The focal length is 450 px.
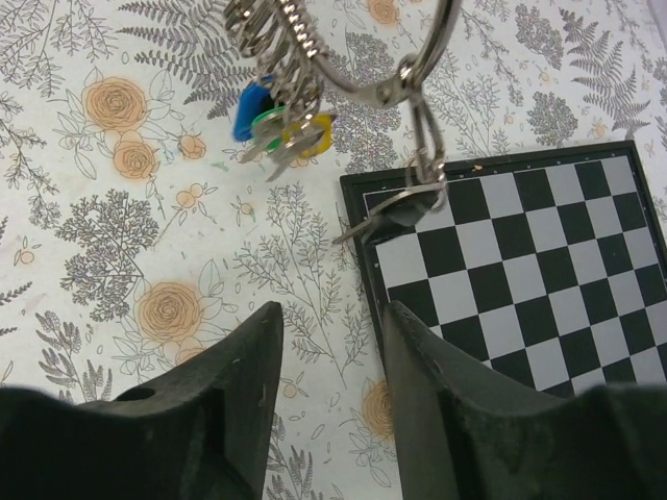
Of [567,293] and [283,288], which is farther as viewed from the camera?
[567,293]

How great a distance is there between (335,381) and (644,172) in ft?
1.307

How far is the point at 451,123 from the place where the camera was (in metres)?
0.399

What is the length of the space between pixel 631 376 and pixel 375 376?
23.5 cm

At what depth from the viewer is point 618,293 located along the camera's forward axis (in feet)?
1.311

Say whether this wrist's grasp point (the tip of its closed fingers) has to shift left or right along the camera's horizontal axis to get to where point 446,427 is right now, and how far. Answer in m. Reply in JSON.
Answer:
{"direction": "right", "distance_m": 0.016}

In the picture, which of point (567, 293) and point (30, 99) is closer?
point (30, 99)

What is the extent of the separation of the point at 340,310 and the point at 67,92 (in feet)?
0.787

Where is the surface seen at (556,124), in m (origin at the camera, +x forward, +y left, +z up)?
(0.440, -0.218, 0.123)

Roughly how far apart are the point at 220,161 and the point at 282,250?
0.078 metres

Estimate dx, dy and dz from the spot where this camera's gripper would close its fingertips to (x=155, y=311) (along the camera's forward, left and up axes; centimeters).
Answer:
(14.5, 11.6, -2.1)

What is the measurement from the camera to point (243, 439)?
8.4cm

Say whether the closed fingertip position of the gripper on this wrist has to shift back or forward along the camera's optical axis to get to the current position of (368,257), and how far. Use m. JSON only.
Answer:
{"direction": "forward", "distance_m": 0.178}

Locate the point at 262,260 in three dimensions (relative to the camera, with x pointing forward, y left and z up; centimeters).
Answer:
(32.3, 5.1, -0.8)

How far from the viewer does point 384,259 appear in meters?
0.331

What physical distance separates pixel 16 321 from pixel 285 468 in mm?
193

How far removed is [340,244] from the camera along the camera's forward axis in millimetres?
344

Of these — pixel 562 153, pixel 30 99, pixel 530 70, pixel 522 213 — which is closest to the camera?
pixel 30 99

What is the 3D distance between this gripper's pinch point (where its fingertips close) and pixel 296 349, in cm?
18.0

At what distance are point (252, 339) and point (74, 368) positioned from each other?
0.739ft

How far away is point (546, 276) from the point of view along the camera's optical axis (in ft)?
1.235

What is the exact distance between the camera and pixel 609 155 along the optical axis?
0.428 metres

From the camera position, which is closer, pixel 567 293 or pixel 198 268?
pixel 198 268

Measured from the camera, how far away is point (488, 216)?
368 mm

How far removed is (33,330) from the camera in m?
0.270

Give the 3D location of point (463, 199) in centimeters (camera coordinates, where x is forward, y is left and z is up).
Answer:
(36.3, -10.4, 4.1)

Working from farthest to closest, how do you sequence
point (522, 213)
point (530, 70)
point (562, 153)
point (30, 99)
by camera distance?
point (530, 70)
point (562, 153)
point (522, 213)
point (30, 99)
